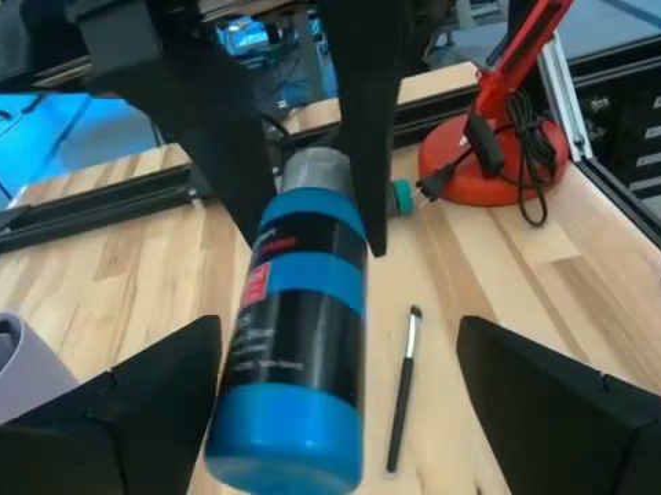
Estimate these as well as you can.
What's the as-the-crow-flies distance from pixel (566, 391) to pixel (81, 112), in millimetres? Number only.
4029
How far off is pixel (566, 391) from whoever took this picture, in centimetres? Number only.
7.2
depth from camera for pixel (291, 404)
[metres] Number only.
0.083
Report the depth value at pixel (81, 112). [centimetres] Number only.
339.9
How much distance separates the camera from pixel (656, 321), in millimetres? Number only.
325
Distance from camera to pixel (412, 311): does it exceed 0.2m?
Yes
